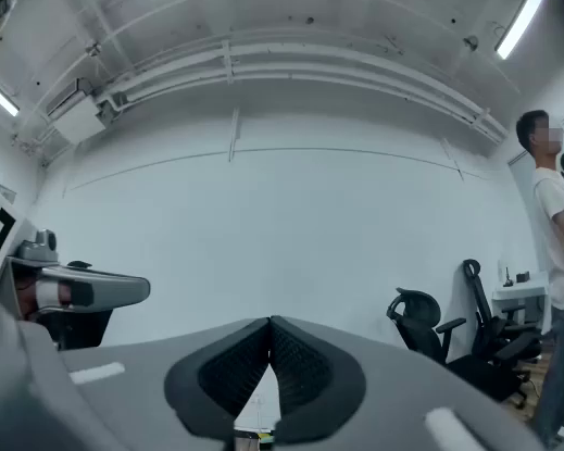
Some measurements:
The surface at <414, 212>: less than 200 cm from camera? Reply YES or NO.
YES.
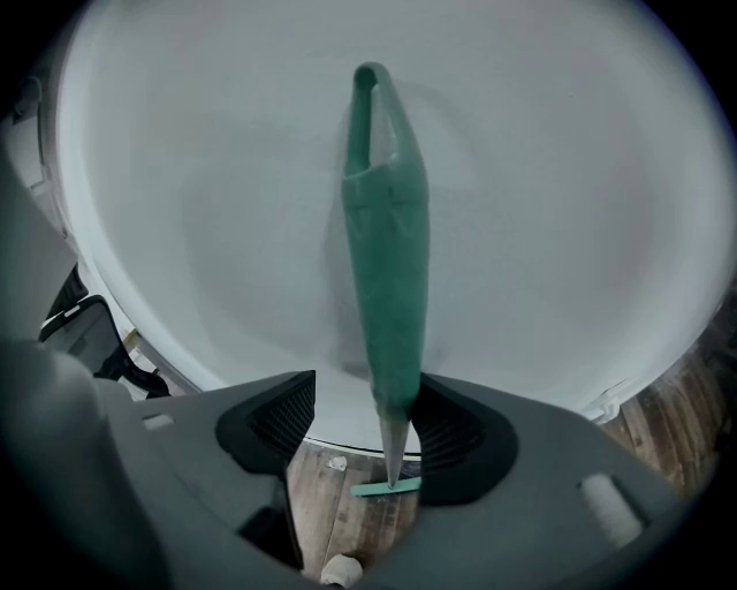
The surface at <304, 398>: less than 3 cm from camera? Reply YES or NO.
NO.
